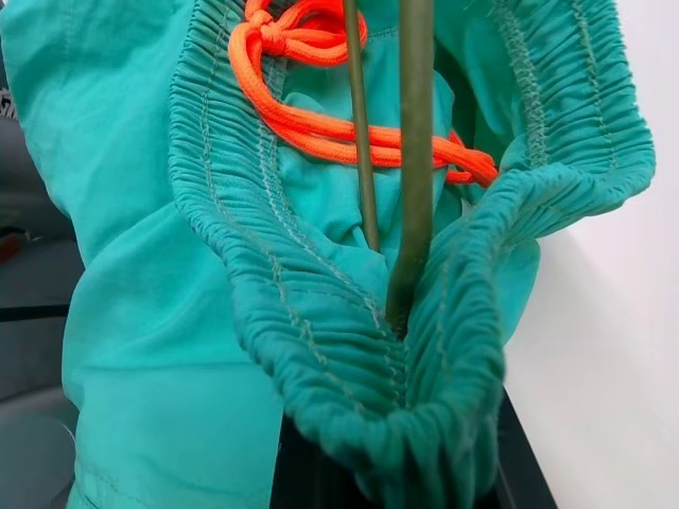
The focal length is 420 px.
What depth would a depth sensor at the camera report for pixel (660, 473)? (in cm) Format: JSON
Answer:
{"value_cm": 17.9}
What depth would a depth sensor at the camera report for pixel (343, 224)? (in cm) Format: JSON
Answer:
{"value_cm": 11.0}
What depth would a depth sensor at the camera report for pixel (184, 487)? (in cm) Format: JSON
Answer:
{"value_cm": 11.5}
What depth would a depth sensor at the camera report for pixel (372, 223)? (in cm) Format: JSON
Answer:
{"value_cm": 11.0}
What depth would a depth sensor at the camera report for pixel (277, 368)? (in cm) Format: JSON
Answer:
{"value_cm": 6.5}
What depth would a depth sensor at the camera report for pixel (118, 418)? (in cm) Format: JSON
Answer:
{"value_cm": 12.4}
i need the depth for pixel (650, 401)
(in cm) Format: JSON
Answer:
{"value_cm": 18.6}
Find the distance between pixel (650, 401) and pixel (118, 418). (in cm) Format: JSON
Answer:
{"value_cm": 21.7}
